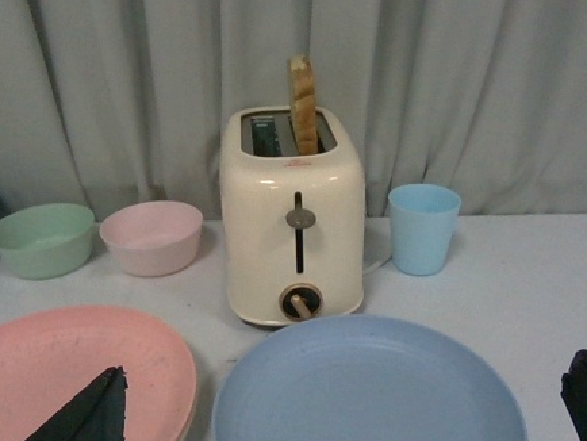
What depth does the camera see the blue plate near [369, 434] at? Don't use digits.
forty centimetres
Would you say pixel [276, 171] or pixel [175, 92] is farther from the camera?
pixel [175, 92]
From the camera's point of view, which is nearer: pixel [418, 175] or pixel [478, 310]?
pixel [478, 310]
